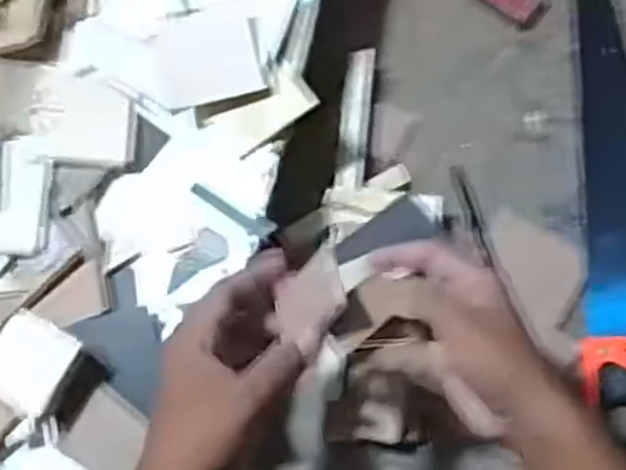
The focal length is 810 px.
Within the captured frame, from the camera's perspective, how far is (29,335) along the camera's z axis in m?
0.607

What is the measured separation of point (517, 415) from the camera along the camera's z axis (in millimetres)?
460

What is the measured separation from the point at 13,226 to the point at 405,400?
1.096ft

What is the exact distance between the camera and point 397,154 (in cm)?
75.1

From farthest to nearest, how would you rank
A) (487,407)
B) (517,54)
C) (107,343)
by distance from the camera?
(517,54)
(107,343)
(487,407)

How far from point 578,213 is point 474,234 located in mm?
94

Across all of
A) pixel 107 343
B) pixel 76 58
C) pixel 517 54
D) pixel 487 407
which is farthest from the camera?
pixel 517 54

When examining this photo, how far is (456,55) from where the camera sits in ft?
2.541

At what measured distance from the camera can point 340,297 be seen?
1.596ft

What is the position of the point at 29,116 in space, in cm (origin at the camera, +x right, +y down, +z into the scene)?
(-22.0, -9.2, 65.8)

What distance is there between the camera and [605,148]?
72.4 cm

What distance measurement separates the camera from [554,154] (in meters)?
0.734

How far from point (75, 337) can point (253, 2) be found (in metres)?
0.294

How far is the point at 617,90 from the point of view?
2.414 feet

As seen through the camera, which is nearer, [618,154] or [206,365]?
[206,365]

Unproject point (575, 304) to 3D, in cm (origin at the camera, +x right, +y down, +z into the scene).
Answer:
(22.3, 5.9, 67.3)

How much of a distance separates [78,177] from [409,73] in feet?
1.045

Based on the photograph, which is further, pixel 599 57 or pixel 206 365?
pixel 599 57

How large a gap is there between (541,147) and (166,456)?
0.452m

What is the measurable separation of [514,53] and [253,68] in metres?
0.270

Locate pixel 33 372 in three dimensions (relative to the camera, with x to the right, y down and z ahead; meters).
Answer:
(-0.200, 0.099, 0.602)

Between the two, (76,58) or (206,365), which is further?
(76,58)

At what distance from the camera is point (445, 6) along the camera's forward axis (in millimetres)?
781
